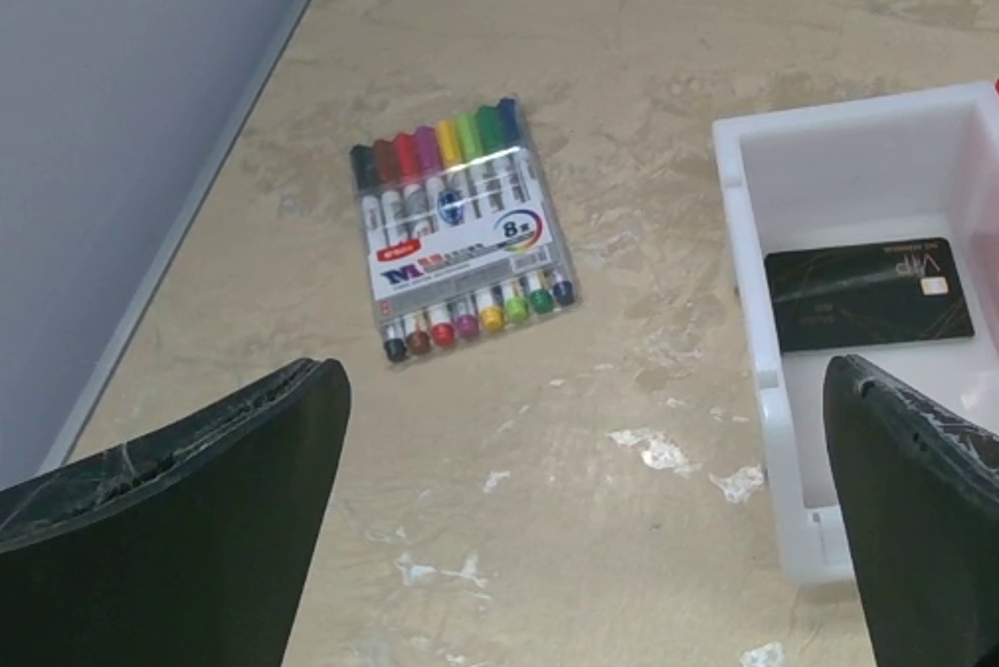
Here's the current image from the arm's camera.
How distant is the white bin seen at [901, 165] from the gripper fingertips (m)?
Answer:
approx 0.270 m
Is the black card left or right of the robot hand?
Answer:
Going by the photo, right.
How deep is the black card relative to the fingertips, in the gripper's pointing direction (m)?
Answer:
About 0.160 m along the axis.
